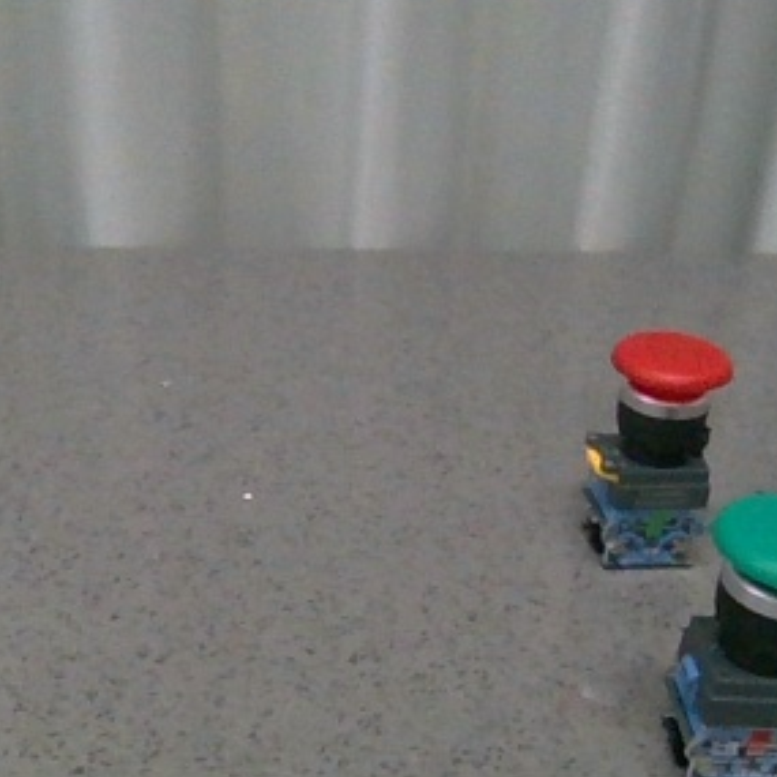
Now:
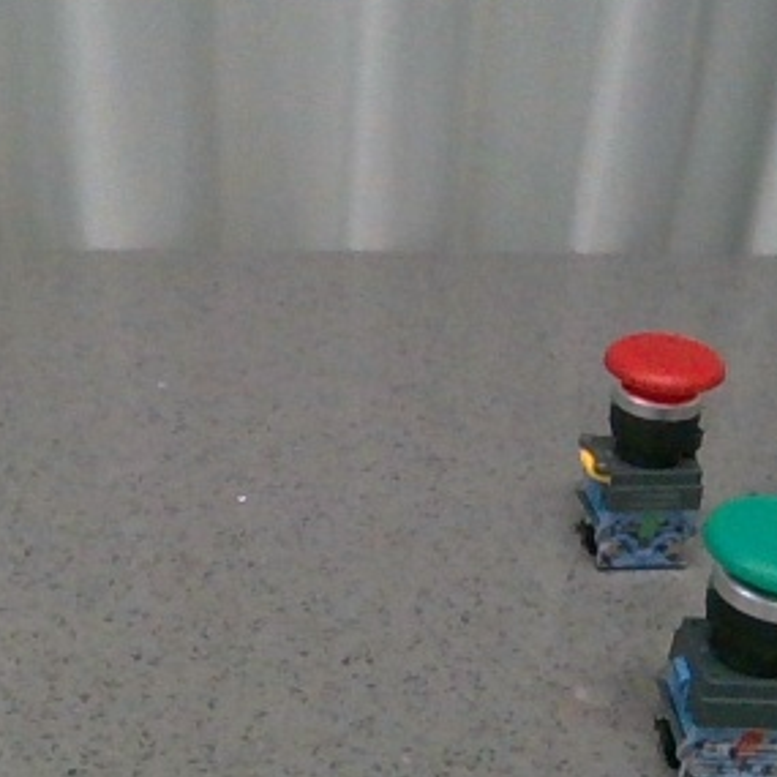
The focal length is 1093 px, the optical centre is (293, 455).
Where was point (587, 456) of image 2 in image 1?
[594, 454]
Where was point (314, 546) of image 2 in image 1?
[320, 544]
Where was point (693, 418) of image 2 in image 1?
[701, 416]
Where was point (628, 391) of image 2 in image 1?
[635, 389]
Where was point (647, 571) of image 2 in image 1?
[654, 569]
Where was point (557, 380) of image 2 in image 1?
[562, 378]
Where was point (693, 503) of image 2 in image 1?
[700, 501]
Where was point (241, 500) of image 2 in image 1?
[246, 498]
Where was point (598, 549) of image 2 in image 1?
[605, 547]
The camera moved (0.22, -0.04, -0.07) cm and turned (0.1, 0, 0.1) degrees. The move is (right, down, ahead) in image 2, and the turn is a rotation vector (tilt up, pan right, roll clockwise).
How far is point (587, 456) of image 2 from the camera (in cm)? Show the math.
Same point in image 1: (594, 454)
Lens distortion: small
Corrected for the turn = (594, 454) rotated by (-0.1, 0, -0.1) degrees = (594, 455)
Shift in x = 594 - 587 = 7 px, too small to triangulate
Depth ~ 37.3 cm
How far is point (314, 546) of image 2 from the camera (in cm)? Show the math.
Same point in image 1: (320, 544)
Lens distortion: small
Corrected for the turn = (320, 544) rotated by (-0.1, 0, -0.1) degrees = (320, 546)
Shift in x = 320 - 314 = 6 px, too small to triangulate
Depth ~ 38.8 cm
